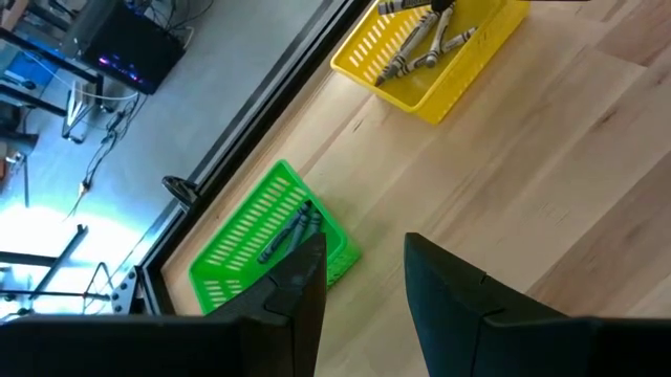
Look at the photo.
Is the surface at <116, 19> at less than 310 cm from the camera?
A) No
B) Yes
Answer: B) Yes
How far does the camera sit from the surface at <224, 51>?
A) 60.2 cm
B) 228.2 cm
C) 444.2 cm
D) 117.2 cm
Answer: B) 228.2 cm
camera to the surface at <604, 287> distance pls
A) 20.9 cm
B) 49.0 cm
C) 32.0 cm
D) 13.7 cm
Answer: A) 20.9 cm
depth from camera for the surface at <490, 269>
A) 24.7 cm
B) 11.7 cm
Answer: A) 24.7 cm
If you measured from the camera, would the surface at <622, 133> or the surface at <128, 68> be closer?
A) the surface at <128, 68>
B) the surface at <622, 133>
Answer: B) the surface at <622, 133>
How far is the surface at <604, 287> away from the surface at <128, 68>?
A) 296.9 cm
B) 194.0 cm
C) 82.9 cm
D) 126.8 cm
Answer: A) 296.9 cm
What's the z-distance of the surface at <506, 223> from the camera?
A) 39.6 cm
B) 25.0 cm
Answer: B) 25.0 cm
